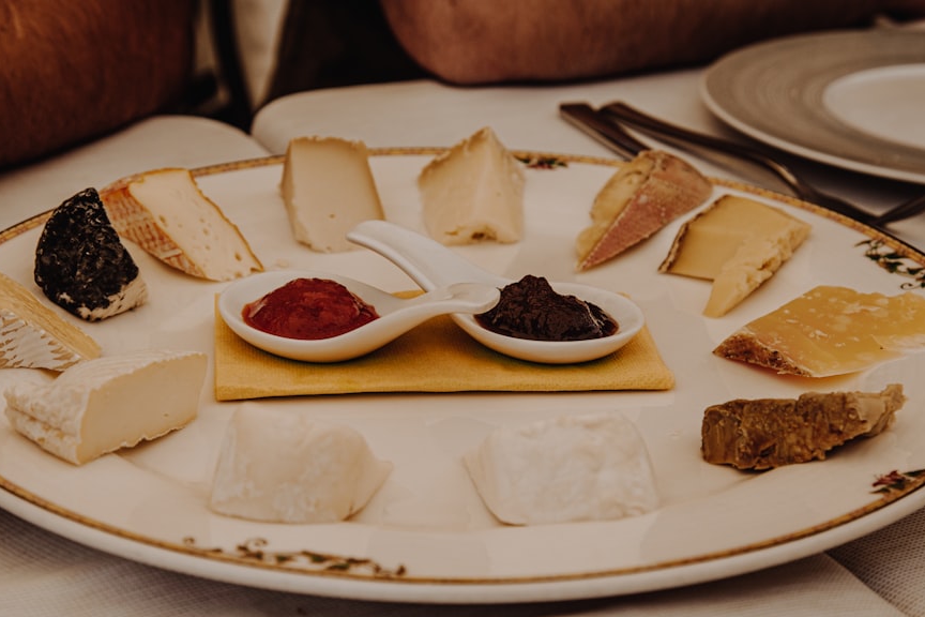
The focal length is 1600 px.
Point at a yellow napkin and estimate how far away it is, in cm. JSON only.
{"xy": [427, 366], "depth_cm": 44.3}
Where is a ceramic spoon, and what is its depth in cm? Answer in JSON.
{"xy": [461, 270], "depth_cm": 48.7}
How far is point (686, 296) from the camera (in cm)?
50.0
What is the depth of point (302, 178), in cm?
52.7
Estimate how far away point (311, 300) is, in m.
0.451
